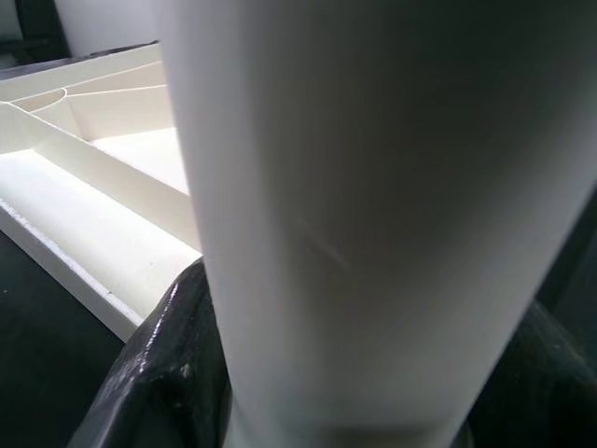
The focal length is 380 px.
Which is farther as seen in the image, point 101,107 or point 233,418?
point 101,107

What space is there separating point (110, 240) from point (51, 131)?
9.5 centimetres

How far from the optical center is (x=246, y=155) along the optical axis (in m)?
0.048

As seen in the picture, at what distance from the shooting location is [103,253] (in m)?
0.147

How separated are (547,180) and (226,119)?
0.044 metres

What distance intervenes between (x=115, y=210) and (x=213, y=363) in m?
0.134

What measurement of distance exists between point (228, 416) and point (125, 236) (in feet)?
0.368

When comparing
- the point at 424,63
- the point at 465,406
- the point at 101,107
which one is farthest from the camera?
the point at 101,107

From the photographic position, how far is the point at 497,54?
3.9 centimetres

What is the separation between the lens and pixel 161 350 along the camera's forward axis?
0.190ft

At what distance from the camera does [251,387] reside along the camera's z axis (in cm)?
6.0

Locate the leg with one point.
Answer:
(373, 187)

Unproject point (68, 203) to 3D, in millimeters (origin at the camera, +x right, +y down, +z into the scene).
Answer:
(-107, -8, 175)

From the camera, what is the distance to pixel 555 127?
46 mm

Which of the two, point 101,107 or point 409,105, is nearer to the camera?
point 409,105

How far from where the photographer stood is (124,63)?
0.321m

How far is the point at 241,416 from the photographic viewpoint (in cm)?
6.5

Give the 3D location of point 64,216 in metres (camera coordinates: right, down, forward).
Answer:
(-0.104, -0.002, 0.166)
